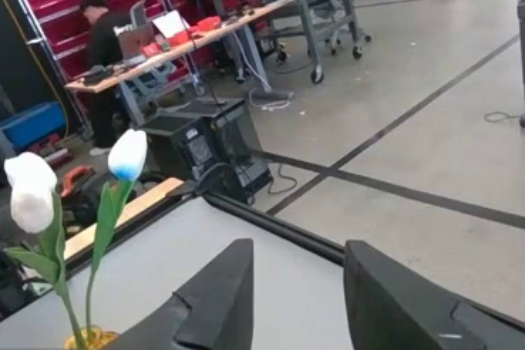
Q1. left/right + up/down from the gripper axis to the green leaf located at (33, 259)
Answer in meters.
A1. It's 0.199m left and 0.144m down.

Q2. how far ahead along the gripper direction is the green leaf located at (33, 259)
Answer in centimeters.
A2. Estimated 23.7cm.

